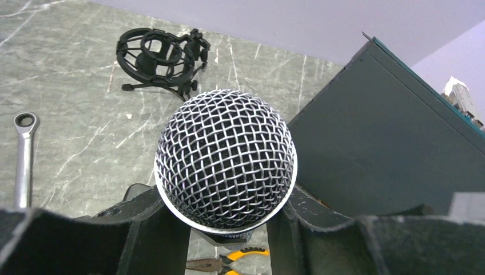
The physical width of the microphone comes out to 5.6 cm.
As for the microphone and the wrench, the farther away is the wrench.
